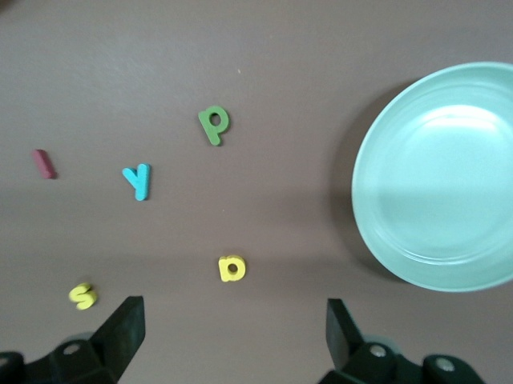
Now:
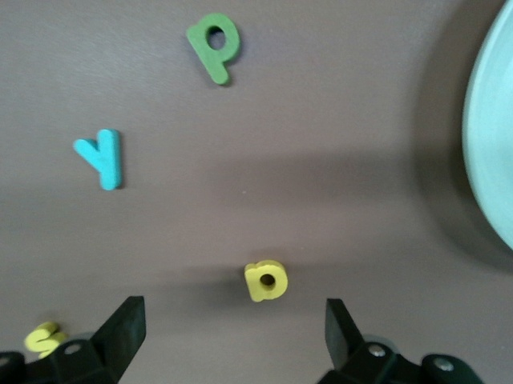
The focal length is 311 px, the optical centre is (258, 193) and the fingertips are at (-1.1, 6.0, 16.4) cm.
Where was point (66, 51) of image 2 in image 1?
[123, 115]
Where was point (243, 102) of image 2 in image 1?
[227, 156]
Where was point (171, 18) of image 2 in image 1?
[189, 105]
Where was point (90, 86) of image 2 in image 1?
[136, 137]
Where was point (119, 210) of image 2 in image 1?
[144, 213]
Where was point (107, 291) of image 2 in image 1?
[128, 265]
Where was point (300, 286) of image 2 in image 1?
[252, 273]
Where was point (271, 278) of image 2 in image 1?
[235, 267]
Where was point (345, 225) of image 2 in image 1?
[285, 237]
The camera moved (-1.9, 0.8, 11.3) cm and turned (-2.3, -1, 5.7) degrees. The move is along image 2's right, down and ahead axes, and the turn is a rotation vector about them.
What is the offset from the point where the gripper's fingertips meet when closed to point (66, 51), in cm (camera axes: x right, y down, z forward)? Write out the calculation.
Match in image 1: (123, 115)
Lens distortion: small
With the camera's turn undone = (123, 115) rotated by (2.3, 1, -5.7) degrees = (120, 116)
Parallax in y = 116 − 51 = 65 px
Pixels from centre = 116 − 193 = -77 px
Depth = (focal length × move down − pixels from centre × move ahead) / parallax = (311 × 0.8 − (-77) × 11.3) / 65 = (248.8 − (-870.1)) / 65 = 1118.9 / 65 = 17.2 cm
Right of the camera ≈ -10.8 cm
Down from the camera ≈ -8.0 cm
Offset = (right, down, depth) − fingertips = (-10.8, -8.0, 17.2) − (-1.1, 6.0, 16.4) = (-9.7, -14.0, 0.8) cm
Between the fingers? no
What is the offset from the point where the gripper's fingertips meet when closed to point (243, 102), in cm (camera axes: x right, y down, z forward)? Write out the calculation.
Match in image 1: (227, 156)
Lens distortion: small
With the camera's turn undone = (227, 156) rotated by (2.3, 1, -5.7) degrees = (228, 146)
Parallax in y = 146 − 102 = 44 px
Pixels from centre = 146 − 193 = -47 px
Depth = (focal length × move down − pixels from centre × move ahead) / parallax = (311 × 0.8 − (-47) × 11.3) / 44 = (248.8 − (-531.1)) / 44 = 779.9 / 44 = 17.7 cm
Right of the camera = (x − centre x) × depth / focal length = (243 − 258) × 17.7 / 311 = -0.9 cm
Down from the camera = (y − centre y) × depth / focal length = (102 − 193) × 17.7 / 311 = -5.2 cm
Offset = (right, down, depth) − fingertips = (-0.9, -5.2, 17.7) − (-1.1, 6.0, 16.4) = (0.2, -11.2, 1.3) cm
Between the fingers? no
